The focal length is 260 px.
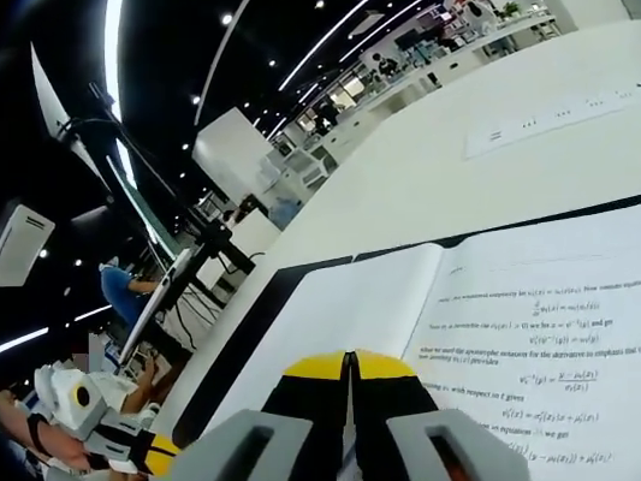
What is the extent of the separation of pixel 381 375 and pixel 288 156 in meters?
3.377

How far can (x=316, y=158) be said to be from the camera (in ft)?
10.037

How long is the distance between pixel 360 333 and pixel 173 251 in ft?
1.206

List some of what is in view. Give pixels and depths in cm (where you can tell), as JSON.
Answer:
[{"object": "blank page", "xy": [348, 310], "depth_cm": 18.2}, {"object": "printed page", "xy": [564, 346]}]

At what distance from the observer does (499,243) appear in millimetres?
112

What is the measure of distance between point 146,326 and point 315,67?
234.78 inches

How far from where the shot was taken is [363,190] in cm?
39.0

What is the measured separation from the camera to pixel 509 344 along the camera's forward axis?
7.3 centimetres

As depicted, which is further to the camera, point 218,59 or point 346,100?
point 346,100

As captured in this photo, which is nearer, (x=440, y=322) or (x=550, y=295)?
(x=550, y=295)

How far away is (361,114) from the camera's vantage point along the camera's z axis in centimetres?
241.3

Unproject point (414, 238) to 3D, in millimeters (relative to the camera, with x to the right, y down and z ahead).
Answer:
(75, -2, 195)

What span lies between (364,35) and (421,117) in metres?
5.894

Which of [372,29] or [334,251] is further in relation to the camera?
[372,29]

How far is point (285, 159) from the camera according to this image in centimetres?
329.5

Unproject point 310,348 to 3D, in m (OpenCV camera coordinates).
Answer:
(-0.008, 0.081, 0.181)

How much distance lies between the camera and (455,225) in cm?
16.8

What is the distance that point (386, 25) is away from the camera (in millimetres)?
4105
